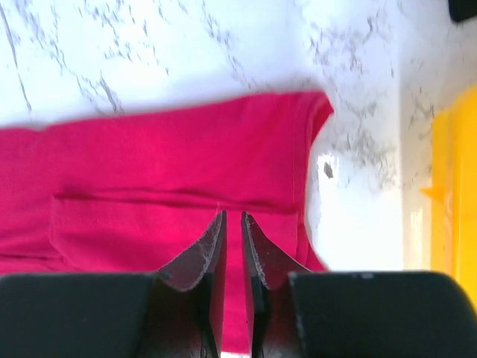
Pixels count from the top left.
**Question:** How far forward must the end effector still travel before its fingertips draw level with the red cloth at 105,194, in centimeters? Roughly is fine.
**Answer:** roughly 7 cm

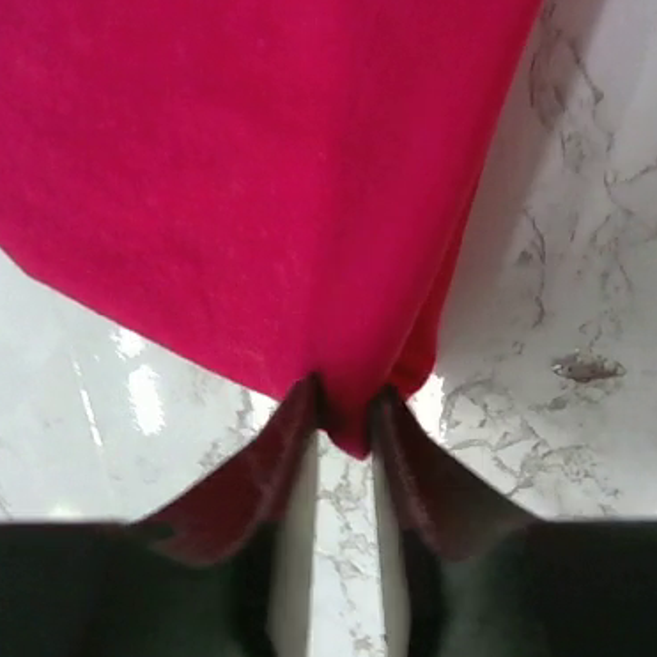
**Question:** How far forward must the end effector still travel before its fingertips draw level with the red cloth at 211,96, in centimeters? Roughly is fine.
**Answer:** roughly 4 cm

